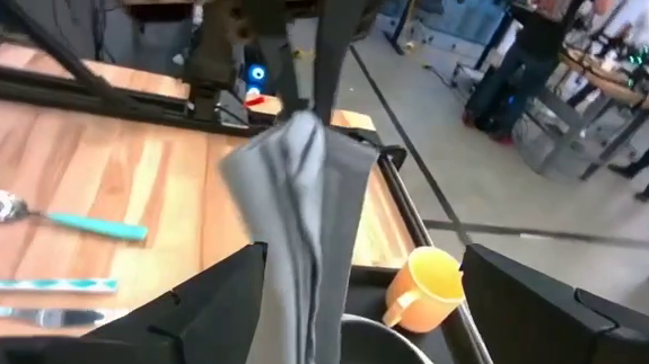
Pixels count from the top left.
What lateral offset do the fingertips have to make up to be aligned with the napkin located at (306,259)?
Left: 2.4 centimetres
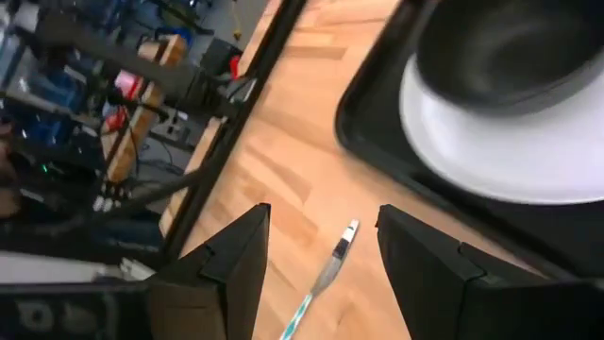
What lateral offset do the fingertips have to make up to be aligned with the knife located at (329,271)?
Right: 2.6 centimetres
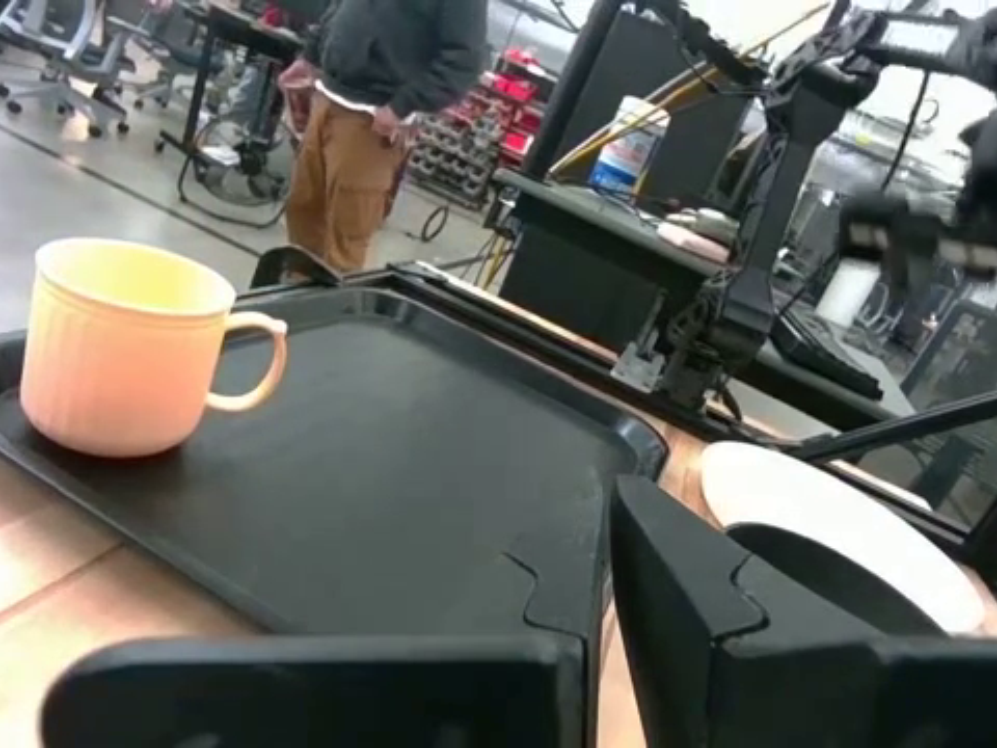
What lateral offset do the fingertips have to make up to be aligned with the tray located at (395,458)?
Left: 11.7 centimetres
